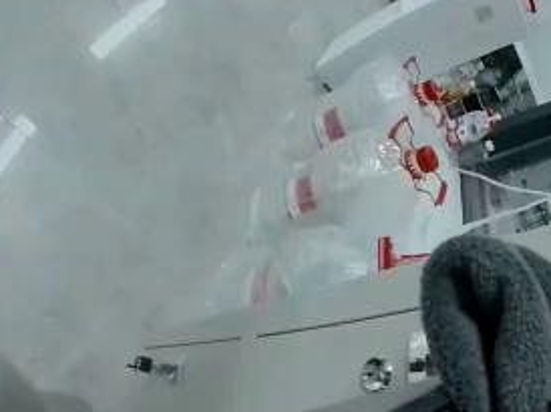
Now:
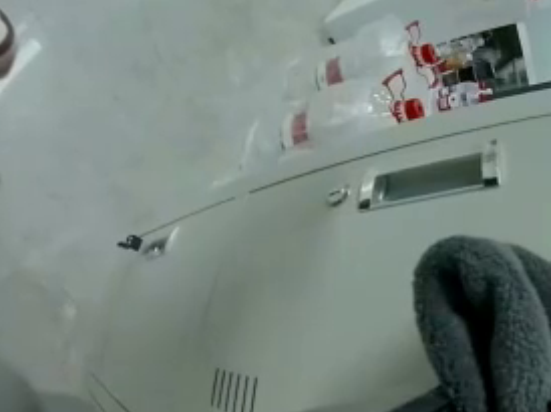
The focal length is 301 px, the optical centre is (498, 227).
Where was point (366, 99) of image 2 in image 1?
[373, 154]
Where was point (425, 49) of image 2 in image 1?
[427, 86]
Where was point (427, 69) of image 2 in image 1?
[432, 107]
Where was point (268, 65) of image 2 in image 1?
[262, 124]
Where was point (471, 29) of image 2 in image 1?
[470, 54]
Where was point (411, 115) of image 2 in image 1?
[424, 167]
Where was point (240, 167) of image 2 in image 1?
[248, 242]
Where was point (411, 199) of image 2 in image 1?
hidden
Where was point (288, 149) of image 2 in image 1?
[296, 219]
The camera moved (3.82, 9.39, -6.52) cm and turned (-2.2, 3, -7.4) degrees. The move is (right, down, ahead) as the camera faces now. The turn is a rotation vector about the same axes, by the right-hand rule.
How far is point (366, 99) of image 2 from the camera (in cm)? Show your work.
In image 1: (373, 154)
Lens distortion: too large to triangulate
Estimated depth ≈ 65.9 cm
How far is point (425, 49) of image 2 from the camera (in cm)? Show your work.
In image 1: (427, 86)
Lens distortion: too large to triangulate
Estimated depth ≈ 86.4 cm
